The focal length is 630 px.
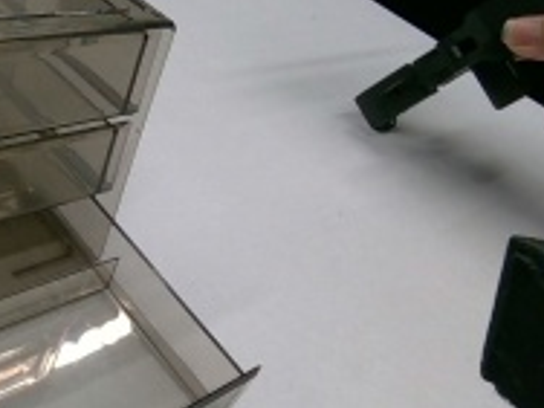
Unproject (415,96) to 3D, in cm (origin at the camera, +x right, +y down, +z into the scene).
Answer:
(8.3, -6.4, 41.2)

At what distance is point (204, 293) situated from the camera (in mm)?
261

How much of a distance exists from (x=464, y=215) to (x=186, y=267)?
204 mm

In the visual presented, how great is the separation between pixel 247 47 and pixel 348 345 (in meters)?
0.274

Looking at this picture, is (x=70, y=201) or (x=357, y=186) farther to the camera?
(x=357, y=186)

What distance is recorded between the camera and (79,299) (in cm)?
22.9

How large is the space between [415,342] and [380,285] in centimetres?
3.5

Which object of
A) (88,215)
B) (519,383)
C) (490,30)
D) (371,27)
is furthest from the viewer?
(371,27)

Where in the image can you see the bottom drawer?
[62, 394]

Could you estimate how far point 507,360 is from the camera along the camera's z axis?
92 mm

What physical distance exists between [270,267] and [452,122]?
277 mm

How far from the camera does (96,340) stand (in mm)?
219

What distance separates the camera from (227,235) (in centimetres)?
29.8

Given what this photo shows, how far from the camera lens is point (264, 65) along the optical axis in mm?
467

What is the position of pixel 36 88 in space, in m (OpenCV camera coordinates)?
(-0.066, -0.033, 0.170)

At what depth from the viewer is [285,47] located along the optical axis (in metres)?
0.507

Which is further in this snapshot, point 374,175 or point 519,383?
point 374,175

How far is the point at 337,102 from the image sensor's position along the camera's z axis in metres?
0.466
